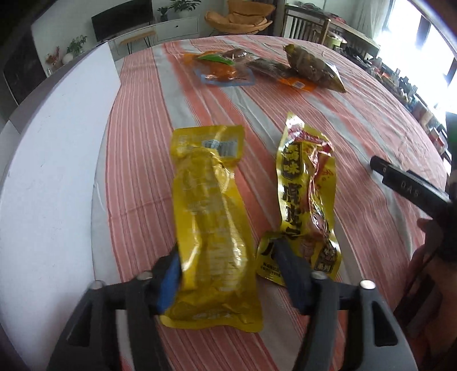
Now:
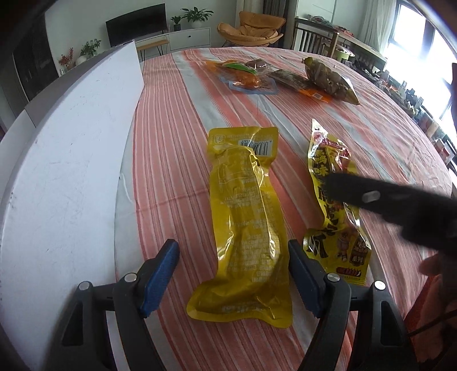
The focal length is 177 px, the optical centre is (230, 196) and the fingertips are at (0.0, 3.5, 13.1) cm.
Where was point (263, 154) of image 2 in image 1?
[228, 155]
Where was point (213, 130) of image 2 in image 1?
[177, 131]
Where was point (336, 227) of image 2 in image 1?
[299, 231]
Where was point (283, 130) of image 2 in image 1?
[256, 125]
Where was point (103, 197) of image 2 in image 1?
[78, 208]
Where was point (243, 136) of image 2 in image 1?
[208, 136]
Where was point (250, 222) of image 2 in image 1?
[214, 230]
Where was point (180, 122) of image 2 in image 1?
[151, 123]
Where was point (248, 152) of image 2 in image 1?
[210, 155]
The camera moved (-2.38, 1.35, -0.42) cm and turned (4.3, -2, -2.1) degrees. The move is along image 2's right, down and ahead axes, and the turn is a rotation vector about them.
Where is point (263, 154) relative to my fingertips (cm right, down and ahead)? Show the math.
In image 1: (228, 155)
Lens distortion: small
Without the rotation = (228, 155) rotated by (-4.3, 2, 2.1) degrees = (235, 169)
Disparity in x = 235 - 263 = -28 px
Pixels from centre = 235 - 230 = 5 px
Depth = (focal length × move right - pixels from centre × move ahead) / disparity = (177 × (-2.38) - 5 × (-0.42)) / (-28) = (-421.26 - (-2.1)) / (-28) = -419.16 / (-28) = 15.0 cm
Right of the camera = (x - centre x) × depth / focal length = (263 - 230) × 15.0 / 177 = 2.8 cm
Down from the camera = (y - centre y) × depth / focal length = (154 - 196) × 15.0 / 177 = -3.6 cm
From the fingertips = (right, down, depth) - fingertips = (2.8, -3.6, 15.0) - (0.0, 3.5, 13.1) = (2.8, -7.1, 1.9) cm
Between the fingers? no
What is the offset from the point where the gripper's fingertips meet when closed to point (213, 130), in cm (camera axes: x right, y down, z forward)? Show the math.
In image 1: (177, 131)
Lens distortion: too large to triangulate
Estimated depth ≈ 15.3 cm
Right of the camera ≈ -1.6 cm
Down from the camera ≈ -6.0 cm
From the fingertips = (right, down, depth) - fingertips = (-1.6, -6.0, 15.3) - (0.0, 3.5, 13.1) = (-1.6, -9.5, 2.2) cm
Between the fingers? no
